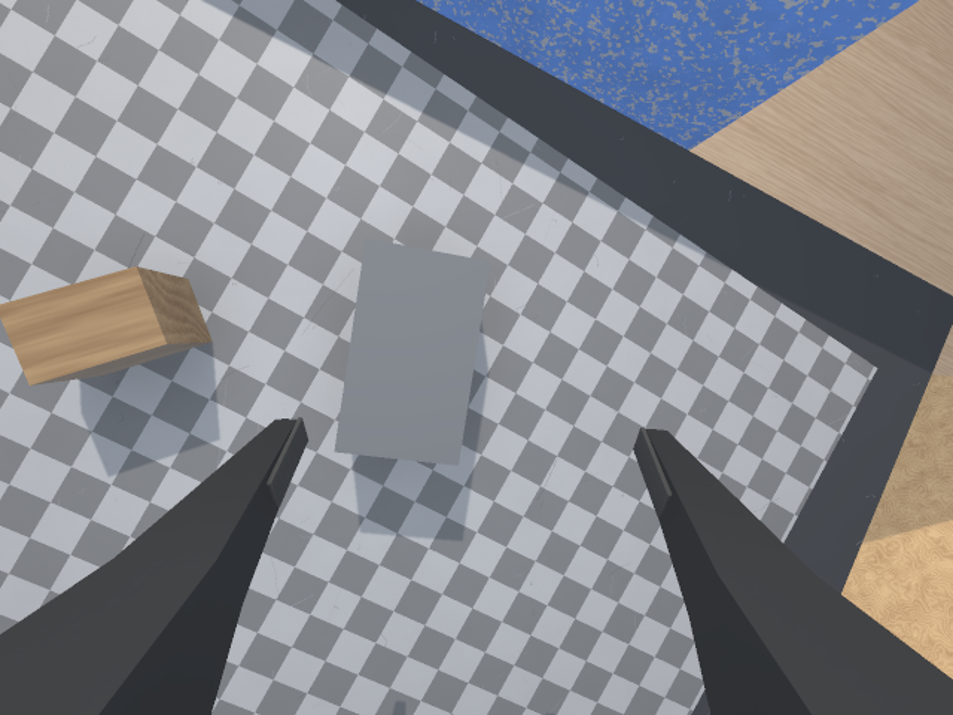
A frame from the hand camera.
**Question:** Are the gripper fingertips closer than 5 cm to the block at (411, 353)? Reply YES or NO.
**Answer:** NO.

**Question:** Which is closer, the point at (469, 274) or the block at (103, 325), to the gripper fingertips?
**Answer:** point at (469, 274)

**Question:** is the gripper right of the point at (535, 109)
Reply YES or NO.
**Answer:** NO.

